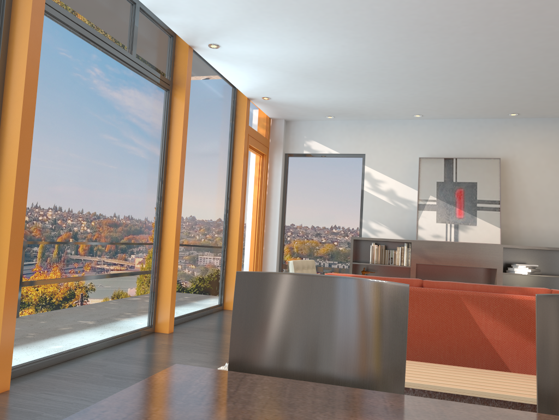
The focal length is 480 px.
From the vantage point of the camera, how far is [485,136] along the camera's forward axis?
766cm

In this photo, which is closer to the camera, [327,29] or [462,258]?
[327,29]

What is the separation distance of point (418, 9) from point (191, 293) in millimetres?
4099

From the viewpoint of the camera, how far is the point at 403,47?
5098 millimetres

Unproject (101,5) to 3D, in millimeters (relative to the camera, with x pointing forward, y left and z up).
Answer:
(4181, 1539, 1724)

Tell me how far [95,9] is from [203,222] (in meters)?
3.00

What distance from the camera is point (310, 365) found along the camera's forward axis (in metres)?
1.37

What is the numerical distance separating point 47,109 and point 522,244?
6.74 metres

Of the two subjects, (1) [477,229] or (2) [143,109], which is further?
(1) [477,229]

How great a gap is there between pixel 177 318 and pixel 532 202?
18.1ft

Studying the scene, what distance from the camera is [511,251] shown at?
23.9 feet

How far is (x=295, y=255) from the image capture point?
8.40m

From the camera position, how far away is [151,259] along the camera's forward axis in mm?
5133

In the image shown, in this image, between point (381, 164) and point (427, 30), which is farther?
point (381, 164)

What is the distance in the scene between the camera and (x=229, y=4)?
4375mm

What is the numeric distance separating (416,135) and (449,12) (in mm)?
3772

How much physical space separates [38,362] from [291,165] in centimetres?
567

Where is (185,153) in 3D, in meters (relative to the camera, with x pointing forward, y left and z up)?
(5.39, 1.04, 0.58)

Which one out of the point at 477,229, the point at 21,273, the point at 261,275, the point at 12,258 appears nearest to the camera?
the point at 261,275

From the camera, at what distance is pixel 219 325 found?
5803mm

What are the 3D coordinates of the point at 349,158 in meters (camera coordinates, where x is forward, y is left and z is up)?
(8.28, -1.19, 0.81)

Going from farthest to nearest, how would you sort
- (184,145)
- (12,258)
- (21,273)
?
(184,145)
(21,273)
(12,258)

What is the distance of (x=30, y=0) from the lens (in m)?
3.20
